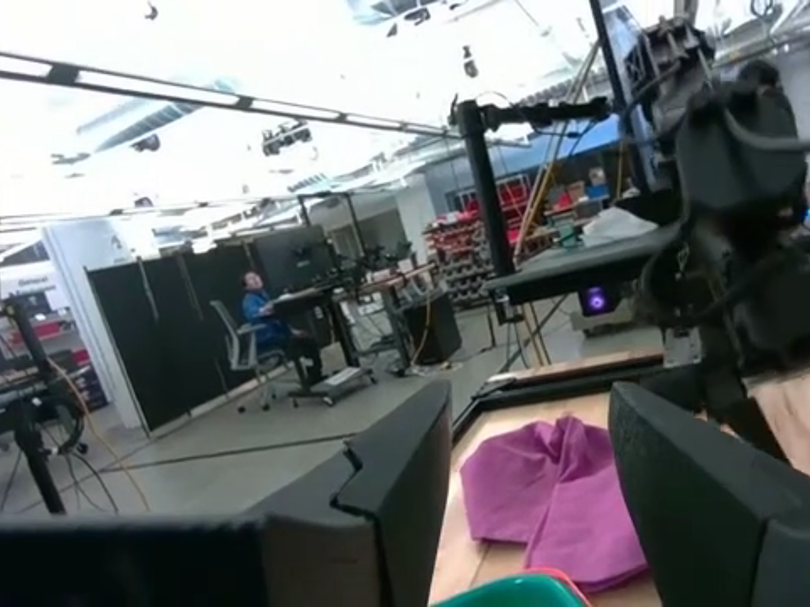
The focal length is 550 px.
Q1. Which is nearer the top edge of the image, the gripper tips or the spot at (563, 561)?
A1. the gripper tips

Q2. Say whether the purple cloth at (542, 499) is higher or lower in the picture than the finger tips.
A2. lower

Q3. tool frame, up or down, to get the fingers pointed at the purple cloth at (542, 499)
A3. down

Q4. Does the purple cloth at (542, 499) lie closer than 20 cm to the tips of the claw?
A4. no

